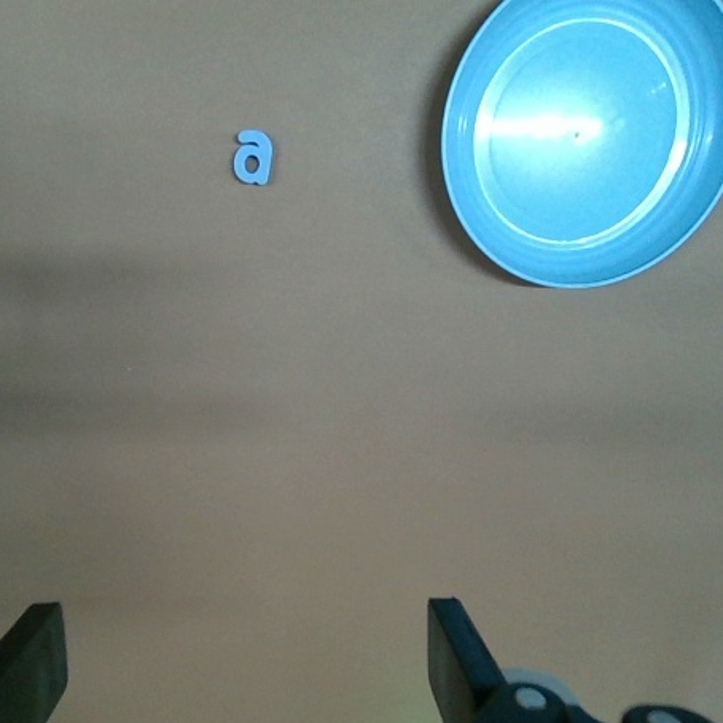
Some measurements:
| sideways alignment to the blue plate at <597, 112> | 22 cm right |
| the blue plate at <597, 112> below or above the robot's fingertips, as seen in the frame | above |
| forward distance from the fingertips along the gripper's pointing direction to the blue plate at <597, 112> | 26 cm |
